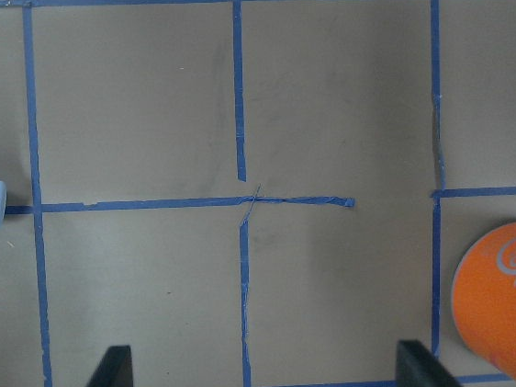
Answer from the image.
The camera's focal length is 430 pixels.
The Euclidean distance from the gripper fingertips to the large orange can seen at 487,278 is forty-one centimetres.
